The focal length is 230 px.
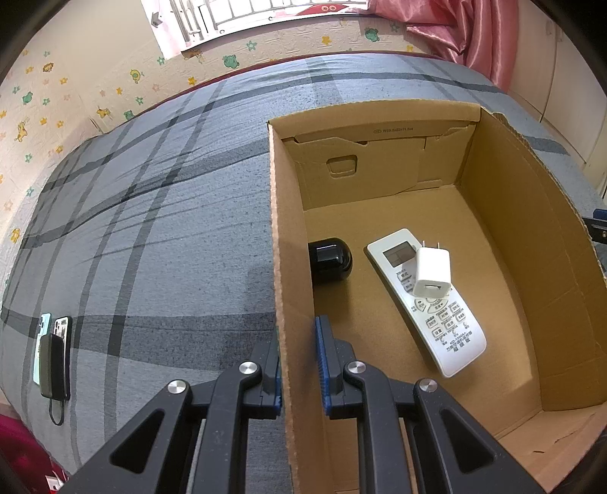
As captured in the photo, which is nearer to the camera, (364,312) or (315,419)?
(315,419)

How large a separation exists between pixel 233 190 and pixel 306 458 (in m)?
0.306

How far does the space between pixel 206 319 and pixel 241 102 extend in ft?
1.687

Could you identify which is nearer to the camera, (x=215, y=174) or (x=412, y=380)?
(x=412, y=380)

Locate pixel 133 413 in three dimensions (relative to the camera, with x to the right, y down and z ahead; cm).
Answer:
(-17.7, 16.0, 16.3)

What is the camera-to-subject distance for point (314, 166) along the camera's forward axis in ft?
0.692

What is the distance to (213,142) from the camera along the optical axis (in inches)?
15.37

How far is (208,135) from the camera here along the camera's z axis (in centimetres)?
41.2

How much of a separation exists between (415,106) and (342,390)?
0.218 meters

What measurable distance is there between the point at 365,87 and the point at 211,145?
1.201 feet

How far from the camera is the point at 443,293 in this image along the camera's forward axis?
15.1cm

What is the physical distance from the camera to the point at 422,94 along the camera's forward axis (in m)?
0.376

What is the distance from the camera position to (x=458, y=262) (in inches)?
7.49

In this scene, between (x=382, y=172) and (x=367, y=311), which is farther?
(x=382, y=172)

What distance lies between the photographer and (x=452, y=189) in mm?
233

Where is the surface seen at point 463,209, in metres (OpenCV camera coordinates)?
(0.189, -0.061, 0.216)

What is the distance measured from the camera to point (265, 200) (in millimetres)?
277

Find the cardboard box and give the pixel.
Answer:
(504, 236)
